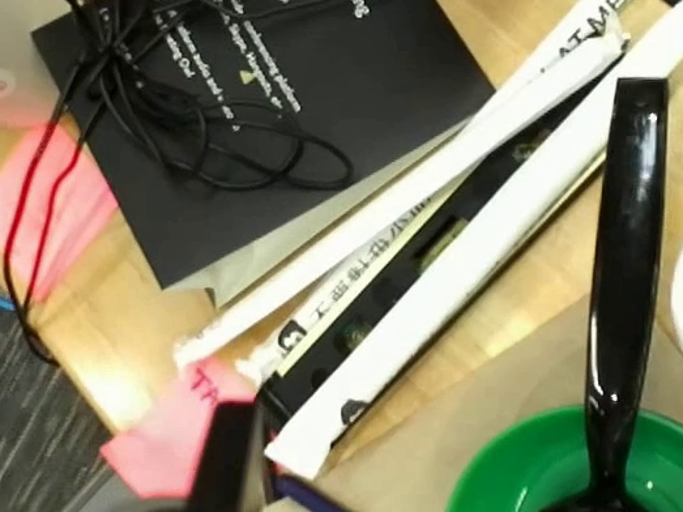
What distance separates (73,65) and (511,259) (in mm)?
217

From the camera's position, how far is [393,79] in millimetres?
434

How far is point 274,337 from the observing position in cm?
44.8

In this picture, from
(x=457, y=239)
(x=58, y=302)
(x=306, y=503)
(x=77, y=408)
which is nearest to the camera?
(x=457, y=239)

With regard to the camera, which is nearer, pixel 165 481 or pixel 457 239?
pixel 457 239

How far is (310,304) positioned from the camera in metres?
0.44

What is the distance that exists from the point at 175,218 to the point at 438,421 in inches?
5.79

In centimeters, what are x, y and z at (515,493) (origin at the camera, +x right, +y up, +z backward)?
(7.1, -9.7, -38.5)

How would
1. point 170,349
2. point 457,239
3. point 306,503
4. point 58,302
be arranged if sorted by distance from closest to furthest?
point 457,239 < point 306,503 < point 170,349 < point 58,302

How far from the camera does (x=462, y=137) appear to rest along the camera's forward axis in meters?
0.40

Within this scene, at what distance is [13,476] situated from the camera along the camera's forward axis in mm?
1695

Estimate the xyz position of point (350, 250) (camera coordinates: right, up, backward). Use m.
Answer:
(0.004, 0.002, -0.417)

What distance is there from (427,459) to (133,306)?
175mm

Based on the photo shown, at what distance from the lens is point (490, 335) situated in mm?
417

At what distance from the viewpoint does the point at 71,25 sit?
46.0cm

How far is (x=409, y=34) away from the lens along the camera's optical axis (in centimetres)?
43.9

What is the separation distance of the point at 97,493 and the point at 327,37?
4.364ft

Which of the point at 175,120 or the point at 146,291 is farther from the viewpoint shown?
the point at 146,291

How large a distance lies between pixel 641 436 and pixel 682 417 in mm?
30

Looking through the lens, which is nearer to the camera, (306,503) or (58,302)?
(306,503)

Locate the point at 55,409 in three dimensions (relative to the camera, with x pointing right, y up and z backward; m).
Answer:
(-0.501, -0.270, -1.665)

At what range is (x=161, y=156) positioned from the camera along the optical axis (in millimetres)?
429

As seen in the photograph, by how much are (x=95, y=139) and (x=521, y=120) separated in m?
0.19
